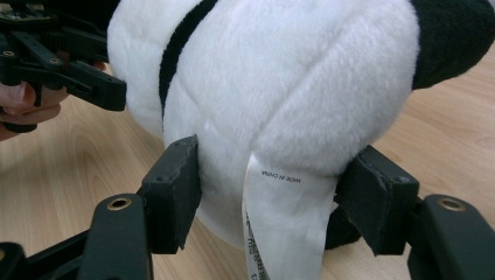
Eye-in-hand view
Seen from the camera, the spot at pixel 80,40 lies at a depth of 21.6cm.
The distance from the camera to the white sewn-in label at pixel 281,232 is 10.1cm.
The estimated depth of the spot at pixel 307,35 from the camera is 8.4cm.
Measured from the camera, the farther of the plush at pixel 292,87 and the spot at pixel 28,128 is the spot at pixel 28,128.
